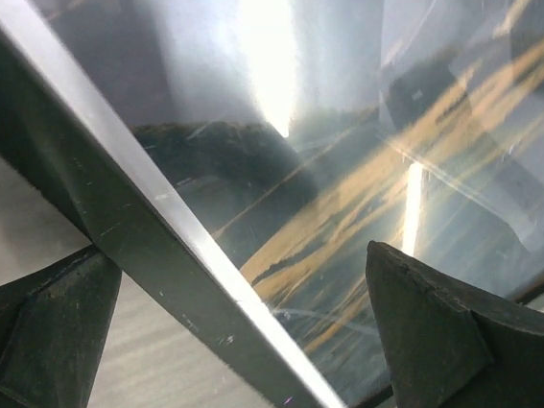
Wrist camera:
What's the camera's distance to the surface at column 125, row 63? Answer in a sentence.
From the viewpoint of this photo, the surface at column 125, row 63 is 115 millimetres away.

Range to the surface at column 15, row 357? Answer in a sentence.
By my estimate, the surface at column 15, row 357 is 80 millimetres from the camera.

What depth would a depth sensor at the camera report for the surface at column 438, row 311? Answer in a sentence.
The camera is separated from the surface at column 438, row 311 by 94 millimetres.

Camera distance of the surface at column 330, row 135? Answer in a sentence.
The distance from the camera to the surface at column 330, row 135 is 156 millimetres.

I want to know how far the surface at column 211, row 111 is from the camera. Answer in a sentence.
The photo places the surface at column 211, row 111 at a depth of 133 millimetres.

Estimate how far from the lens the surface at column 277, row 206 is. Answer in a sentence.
In this image, the depth of the surface at column 277, row 206 is roughly 166 millimetres.

